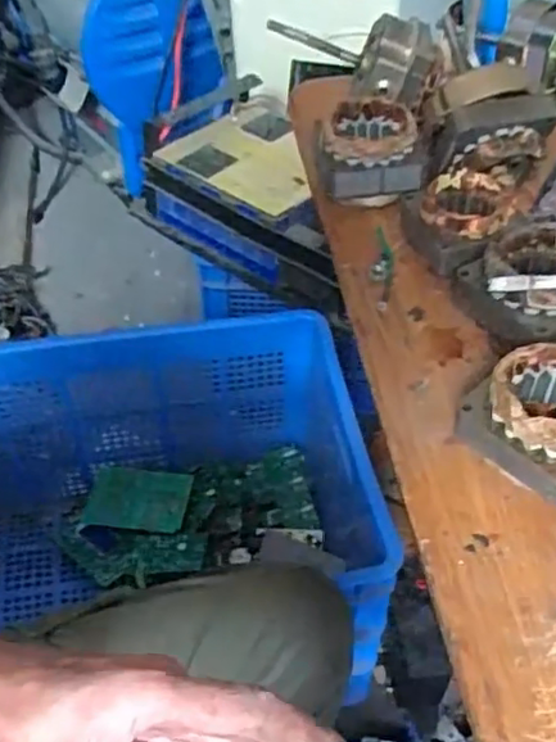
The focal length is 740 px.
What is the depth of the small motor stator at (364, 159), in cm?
57.6
